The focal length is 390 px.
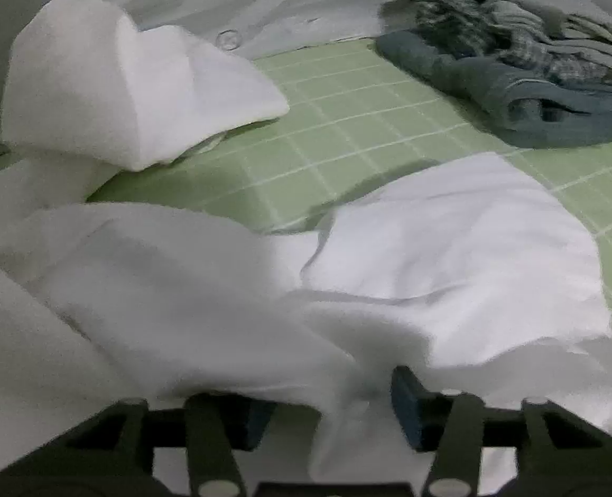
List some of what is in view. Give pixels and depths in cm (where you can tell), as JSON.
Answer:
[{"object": "green grid mat", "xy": [365, 124], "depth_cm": 29.7}, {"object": "white garment", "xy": [462, 242]}]

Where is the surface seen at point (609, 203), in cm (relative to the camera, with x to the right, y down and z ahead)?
(22.2, -4.0, 22.8)

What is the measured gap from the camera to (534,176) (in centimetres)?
24.8

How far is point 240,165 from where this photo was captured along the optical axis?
0.269 m

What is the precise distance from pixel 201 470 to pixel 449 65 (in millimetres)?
349

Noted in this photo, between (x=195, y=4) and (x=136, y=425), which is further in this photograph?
(x=195, y=4)

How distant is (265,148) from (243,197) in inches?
2.14

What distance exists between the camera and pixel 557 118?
255mm

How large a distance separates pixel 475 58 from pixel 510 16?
0.052m

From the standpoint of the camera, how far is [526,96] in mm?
249

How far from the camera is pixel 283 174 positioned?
25.9 cm

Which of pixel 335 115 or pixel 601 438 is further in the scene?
pixel 335 115

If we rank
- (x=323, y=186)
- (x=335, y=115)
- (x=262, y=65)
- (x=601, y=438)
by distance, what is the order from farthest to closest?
(x=262, y=65)
(x=335, y=115)
(x=323, y=186)
(x=601, y=438)

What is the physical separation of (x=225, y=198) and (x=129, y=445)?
19.4 cm

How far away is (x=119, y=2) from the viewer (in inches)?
12.46

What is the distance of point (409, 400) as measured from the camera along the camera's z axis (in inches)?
3.65

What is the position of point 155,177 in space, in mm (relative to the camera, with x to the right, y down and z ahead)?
(-110, -53, 270)

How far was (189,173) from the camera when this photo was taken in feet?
0.878
